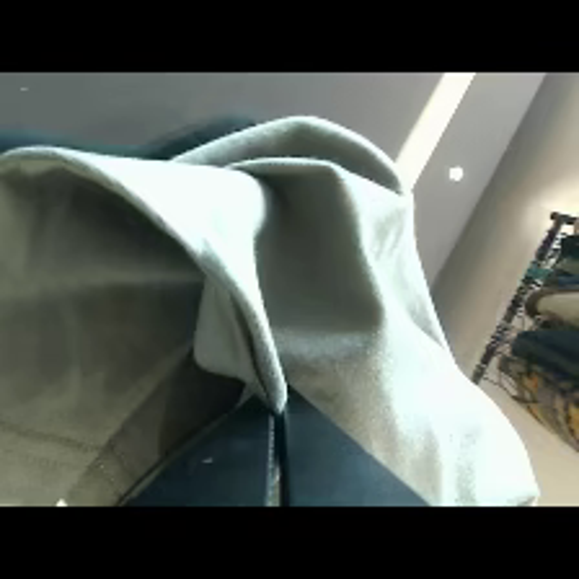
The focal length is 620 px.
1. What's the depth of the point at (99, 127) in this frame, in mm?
About 172 millimeters
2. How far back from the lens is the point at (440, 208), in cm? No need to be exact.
About 27 centimeters
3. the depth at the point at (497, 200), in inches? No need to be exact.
About 12 inches
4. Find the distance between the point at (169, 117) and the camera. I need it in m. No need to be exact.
About 0.18 meters
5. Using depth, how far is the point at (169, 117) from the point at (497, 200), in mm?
About 180 millimeters
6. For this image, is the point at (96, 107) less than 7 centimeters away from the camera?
Nope
